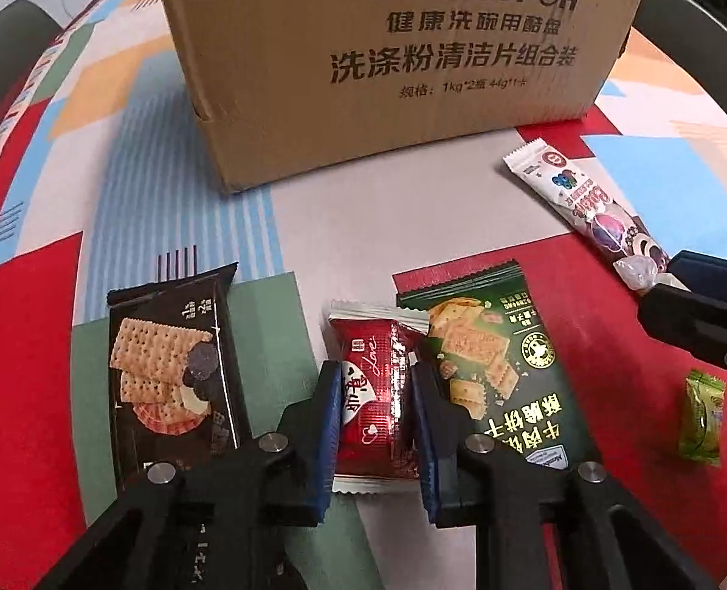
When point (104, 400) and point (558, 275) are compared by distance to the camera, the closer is point (104, 400).
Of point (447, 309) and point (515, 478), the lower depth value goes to point (515, 478).
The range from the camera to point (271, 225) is 6 inches.
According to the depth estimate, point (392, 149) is 7 inches from the camera.
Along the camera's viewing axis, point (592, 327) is 6 inches out.
